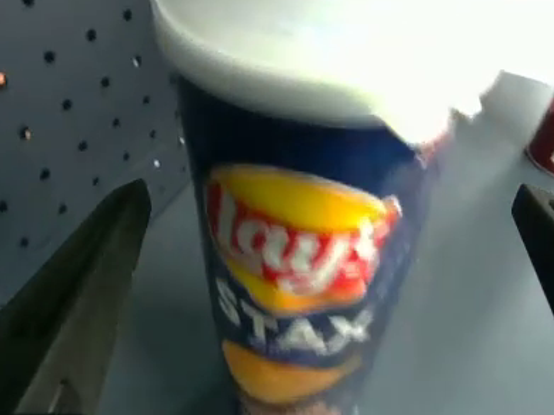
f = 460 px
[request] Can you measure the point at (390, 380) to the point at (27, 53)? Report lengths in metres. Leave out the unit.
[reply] 0.244
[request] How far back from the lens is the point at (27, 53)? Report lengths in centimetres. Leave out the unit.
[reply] 22.9
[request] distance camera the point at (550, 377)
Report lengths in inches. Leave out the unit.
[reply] 9.5
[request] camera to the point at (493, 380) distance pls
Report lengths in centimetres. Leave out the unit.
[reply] 24.1
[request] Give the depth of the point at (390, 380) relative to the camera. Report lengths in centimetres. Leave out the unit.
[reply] 24.4
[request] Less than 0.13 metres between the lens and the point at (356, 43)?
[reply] yes
